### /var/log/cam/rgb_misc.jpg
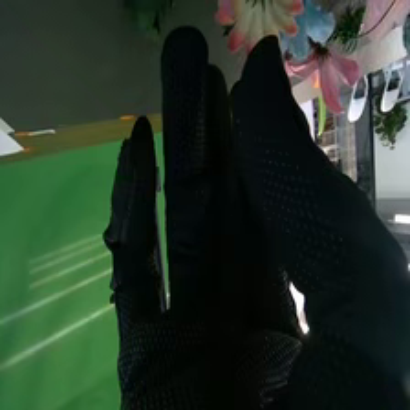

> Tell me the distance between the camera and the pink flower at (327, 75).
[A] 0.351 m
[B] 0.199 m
[B]
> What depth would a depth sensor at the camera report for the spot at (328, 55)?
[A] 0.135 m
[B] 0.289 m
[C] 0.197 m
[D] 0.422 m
[C]
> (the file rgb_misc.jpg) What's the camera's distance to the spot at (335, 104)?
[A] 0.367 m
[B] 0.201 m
[B]
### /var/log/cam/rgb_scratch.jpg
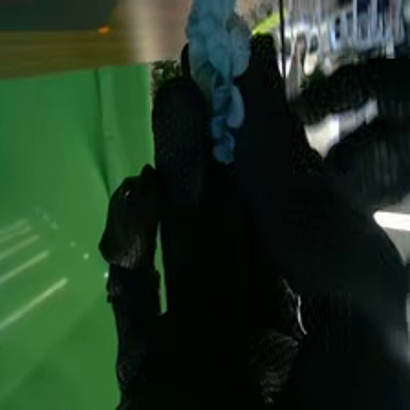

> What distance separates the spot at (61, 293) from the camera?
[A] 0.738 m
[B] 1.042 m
[B]
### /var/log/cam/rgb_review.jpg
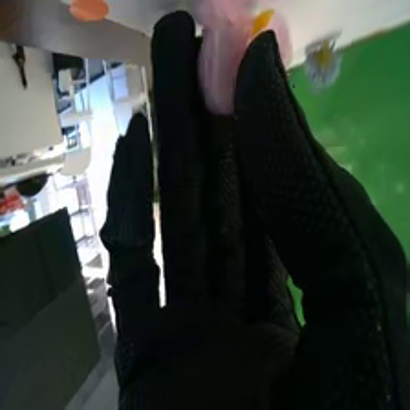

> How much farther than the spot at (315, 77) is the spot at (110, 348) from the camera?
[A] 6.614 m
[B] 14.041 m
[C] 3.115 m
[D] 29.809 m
[C]
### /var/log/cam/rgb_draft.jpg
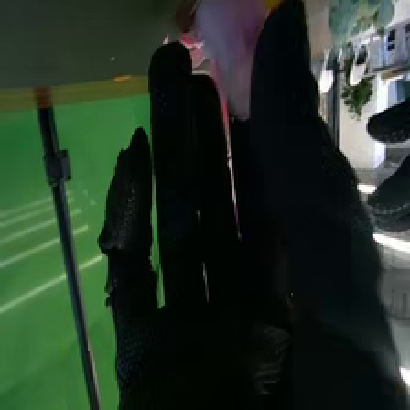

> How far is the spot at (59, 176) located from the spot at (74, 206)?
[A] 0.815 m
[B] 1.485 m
[A]
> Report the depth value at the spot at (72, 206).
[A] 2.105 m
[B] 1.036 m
[B]
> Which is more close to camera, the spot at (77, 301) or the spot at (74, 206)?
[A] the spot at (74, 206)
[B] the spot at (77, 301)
[B]
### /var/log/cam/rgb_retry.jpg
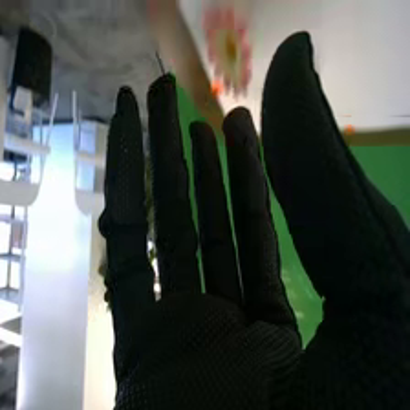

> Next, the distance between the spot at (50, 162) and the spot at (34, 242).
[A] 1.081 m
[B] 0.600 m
[B]
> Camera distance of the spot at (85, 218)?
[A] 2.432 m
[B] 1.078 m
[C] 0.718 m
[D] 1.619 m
[A]
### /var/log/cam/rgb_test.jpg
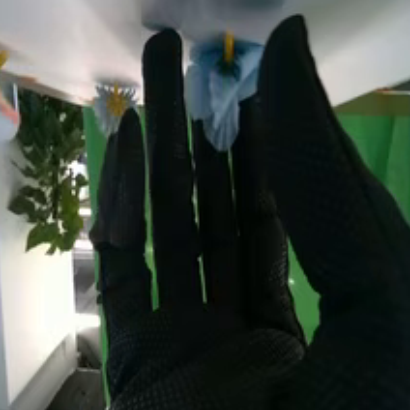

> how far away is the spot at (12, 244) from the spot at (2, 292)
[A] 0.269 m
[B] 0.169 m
[A]
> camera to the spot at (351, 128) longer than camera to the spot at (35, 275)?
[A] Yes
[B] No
[B]
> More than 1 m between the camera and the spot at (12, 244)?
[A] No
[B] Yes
[B]
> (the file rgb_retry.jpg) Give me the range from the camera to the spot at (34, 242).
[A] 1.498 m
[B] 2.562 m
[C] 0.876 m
[B]
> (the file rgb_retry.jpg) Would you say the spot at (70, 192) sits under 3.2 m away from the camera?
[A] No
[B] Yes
[B]
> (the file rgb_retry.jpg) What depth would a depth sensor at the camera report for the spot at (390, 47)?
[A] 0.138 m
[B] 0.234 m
[A]
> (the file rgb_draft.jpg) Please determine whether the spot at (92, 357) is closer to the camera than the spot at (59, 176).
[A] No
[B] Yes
[A]
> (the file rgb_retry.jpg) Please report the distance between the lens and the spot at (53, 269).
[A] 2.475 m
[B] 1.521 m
[A]
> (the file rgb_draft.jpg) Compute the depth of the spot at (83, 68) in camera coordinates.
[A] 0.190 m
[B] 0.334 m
[A]
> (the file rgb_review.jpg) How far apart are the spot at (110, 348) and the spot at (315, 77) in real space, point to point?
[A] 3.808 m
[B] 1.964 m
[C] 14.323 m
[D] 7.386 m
[A]
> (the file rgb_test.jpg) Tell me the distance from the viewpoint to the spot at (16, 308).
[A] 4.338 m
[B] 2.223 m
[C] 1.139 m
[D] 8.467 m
[B]
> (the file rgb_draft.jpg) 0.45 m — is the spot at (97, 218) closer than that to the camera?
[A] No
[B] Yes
[A]
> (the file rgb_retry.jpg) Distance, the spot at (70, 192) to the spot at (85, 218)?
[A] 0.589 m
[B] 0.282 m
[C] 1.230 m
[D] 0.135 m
[B]
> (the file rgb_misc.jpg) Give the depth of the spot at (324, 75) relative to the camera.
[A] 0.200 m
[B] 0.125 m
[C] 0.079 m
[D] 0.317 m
[A]
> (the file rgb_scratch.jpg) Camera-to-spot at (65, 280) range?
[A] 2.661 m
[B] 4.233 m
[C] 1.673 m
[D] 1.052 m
[D]
